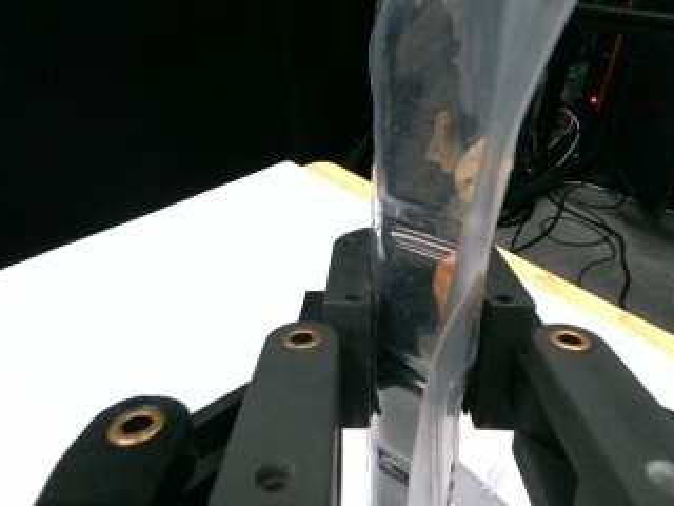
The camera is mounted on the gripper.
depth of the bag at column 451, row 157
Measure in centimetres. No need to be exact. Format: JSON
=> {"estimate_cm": 7}
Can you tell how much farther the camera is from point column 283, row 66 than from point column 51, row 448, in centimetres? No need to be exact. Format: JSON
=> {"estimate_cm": 89}
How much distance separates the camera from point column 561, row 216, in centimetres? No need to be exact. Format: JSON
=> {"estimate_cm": 161}
